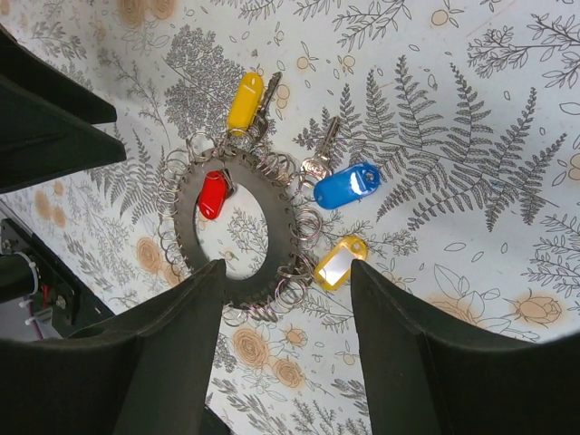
<question>Counting sideways only, which of the blue-tagged key seen at (357, 181) or the bare silver key seen at (260, 124) sits farther from the right side of the frame?</question>
<answer>the bare silver key</answer>
<question>If someone behind the camera can't find the yellow-tagged key seen at (333, 271), should I say check to the left or right of the red key seen at (214, 190)?</question>
<answer>right</answer>
<question>Which direction word would guide someone correctly about where the red key seen at (214, 190) is relative to the blue-tagged key seen at (357, 181), right or left?</question>
<answer>left</answer>
